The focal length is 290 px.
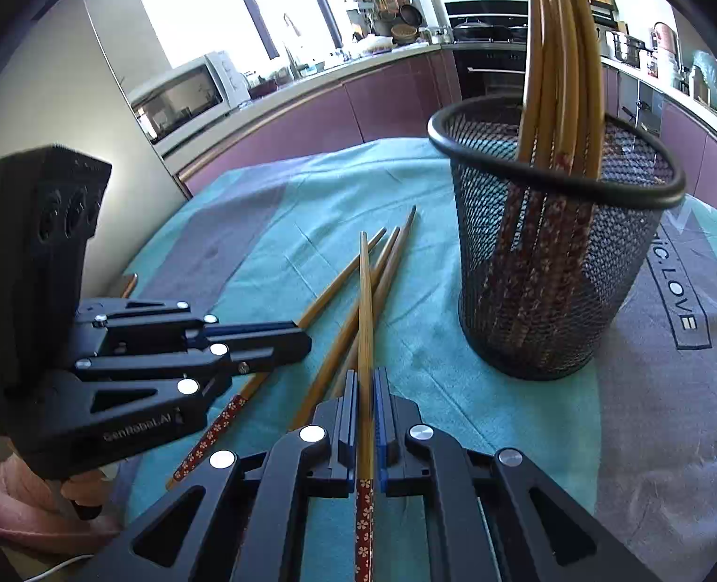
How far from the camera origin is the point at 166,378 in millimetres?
86

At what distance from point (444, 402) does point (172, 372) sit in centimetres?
11.1

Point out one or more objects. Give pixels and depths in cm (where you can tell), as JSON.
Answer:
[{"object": "microwave", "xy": [183, 95], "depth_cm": 59.4}, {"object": "mesh cup", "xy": [549, 264]}]

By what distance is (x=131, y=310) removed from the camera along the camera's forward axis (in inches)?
4.76

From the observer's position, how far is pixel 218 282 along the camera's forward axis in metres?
0.226

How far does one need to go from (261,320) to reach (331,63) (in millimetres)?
1877

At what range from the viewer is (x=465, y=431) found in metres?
0.103

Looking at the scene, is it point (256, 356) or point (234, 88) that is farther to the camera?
point (234, 88)

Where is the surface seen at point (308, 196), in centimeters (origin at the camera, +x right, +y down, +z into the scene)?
(-4.8, -9.2, 26.7)

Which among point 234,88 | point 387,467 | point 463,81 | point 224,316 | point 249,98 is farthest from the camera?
point 463,81

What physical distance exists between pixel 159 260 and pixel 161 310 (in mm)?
242

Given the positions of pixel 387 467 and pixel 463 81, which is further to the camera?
pixel 463 81

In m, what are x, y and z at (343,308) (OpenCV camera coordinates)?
(-0.009, 0.010, 0.168)

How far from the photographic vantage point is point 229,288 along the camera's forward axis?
215 mm

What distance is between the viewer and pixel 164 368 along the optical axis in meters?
0.086

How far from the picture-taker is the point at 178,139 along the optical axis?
0.641 metres

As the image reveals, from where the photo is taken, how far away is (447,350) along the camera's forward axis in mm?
130

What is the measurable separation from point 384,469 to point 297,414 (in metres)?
0.069
